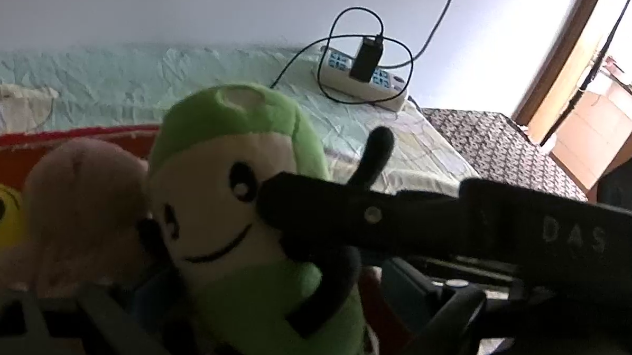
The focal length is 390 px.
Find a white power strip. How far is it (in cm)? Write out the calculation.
Pixel: (364, 80)
Edge pixels: (322, 64), (406, 98)
Apparent size = √((406 − 322)² + (98 − 64)²) = 91 px
Real size ≈ 15.6 cm
Depth = focal length × real size ÷ apparent size = 390 × 15.6 ÷ 91 = 66.9 cm
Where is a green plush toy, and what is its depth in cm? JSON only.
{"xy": [252, 233], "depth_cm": 12.2}
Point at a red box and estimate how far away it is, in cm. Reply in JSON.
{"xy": [9, 144], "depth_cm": 18.6}
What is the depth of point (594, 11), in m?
1.031
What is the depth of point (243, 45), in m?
0.676
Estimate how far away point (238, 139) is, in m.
0.124
